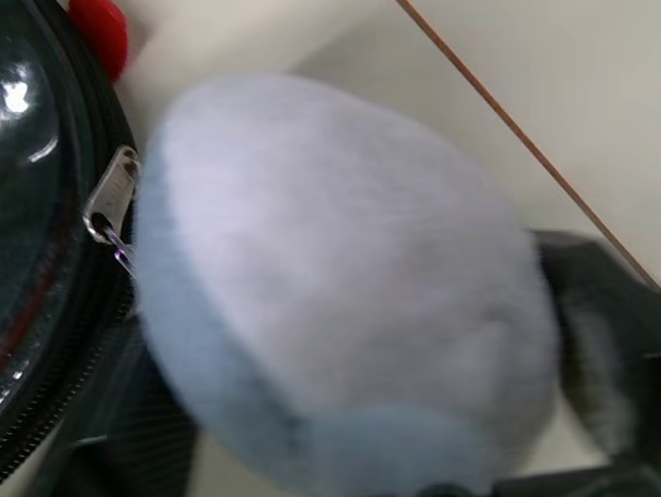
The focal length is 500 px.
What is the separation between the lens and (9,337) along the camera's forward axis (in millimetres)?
100

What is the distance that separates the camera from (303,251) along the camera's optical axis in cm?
6.2

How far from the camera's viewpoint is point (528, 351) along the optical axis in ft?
0.23

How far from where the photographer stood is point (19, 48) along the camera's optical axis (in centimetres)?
11.4

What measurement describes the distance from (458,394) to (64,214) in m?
0.09

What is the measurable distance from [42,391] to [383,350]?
8.2 cm

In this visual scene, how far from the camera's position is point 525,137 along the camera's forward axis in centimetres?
14.3

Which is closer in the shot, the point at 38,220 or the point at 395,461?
the point at 395,461

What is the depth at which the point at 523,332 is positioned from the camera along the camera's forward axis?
0.232ft

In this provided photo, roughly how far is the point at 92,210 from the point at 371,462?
0.08 meters

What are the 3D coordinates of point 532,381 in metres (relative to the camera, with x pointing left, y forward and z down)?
(-0.028, 0.070, 0.019)

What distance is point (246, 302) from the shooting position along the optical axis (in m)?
0.06

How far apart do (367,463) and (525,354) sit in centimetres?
2.7

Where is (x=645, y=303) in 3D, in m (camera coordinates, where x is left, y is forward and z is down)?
(-0.041, 0.066, 0.007)

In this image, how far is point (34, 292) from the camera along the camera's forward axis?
0.334 feet

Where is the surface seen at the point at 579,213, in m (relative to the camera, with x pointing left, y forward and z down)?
(-0.068, 0.140, -0.010)

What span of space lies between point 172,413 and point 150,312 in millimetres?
15

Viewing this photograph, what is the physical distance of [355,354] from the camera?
61 mm

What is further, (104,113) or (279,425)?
(104,113)

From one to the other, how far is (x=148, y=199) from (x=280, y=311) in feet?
0.09
